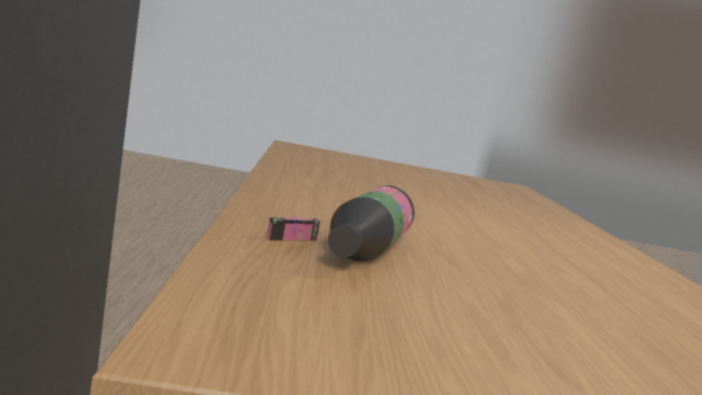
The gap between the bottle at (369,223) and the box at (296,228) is 2.1cm.
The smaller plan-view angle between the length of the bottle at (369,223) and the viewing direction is 15°.
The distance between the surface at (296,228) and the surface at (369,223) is 9.4cm.
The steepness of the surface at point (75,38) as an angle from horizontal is 90°.
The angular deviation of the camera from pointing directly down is 79°.
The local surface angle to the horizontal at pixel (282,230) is 90°.
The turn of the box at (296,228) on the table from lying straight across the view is 34°.
